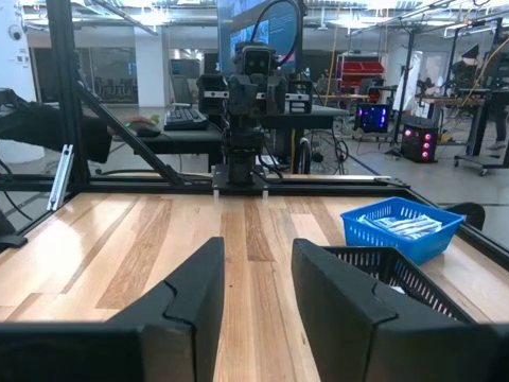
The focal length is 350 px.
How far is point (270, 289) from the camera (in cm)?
42.2
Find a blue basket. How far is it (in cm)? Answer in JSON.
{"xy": [422, 248], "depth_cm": 44.7}
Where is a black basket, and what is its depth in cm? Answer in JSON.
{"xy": [380, 261], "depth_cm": 41.7}
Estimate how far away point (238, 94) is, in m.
0.543
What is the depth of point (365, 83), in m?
3.752
